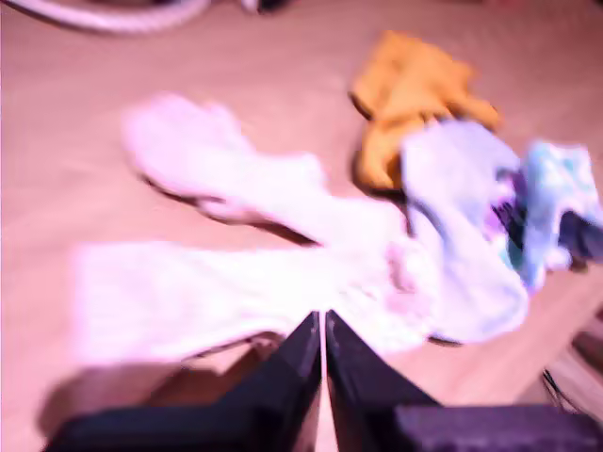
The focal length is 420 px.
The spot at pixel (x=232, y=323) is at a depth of 23 centimetres.
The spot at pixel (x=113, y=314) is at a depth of 24 centimetres.
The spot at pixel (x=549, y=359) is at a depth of 28 centimetres.
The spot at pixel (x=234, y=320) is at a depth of 23 centimetres.
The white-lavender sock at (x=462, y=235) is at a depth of 27 centimetres.
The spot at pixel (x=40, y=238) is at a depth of 26 centimetres.
